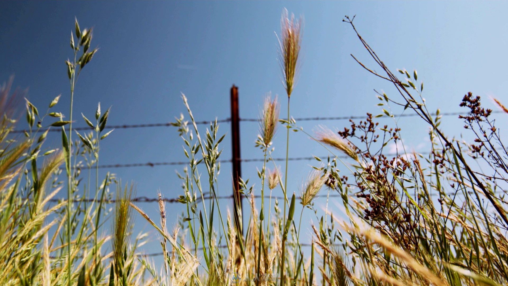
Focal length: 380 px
Measured point to point, the rusty metal fence post at x=235, y=156 and the spot at x=290, y=46 are 1.54m apart.
The depth of the rusty metal fence post is 2.68m.
As far as I can tell, the spot at x=49, y=165 is 1.15m from the camera.
The camera's distance to the spot at x=290, y=46 comes out to 1.21m.
